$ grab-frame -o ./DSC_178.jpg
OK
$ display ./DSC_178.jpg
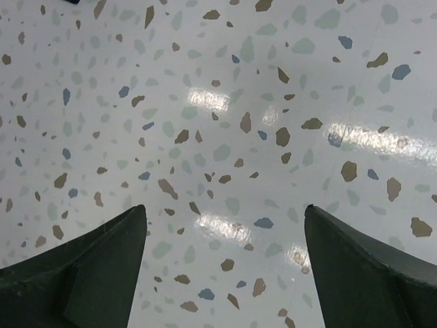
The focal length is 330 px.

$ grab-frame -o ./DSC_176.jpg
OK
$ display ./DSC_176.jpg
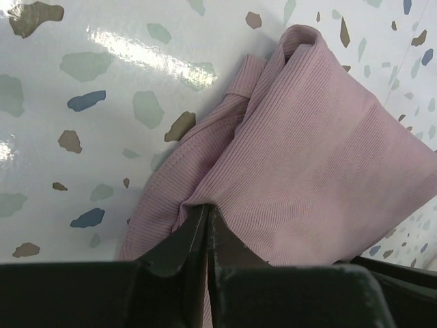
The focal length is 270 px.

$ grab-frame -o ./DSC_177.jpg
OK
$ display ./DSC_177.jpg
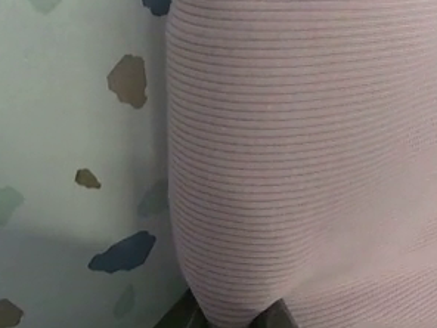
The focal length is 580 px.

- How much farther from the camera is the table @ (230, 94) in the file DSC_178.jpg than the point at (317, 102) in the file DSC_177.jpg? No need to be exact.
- 225 mm
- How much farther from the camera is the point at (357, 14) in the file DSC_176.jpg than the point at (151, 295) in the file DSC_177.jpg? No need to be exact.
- 32 mm
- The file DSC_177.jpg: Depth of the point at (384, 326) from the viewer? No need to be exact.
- approximately 177 mm
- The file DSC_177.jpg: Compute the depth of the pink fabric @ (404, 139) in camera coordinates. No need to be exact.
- approximately 145 mm
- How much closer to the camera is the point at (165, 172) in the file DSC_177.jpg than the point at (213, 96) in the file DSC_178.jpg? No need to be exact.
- 223 mm
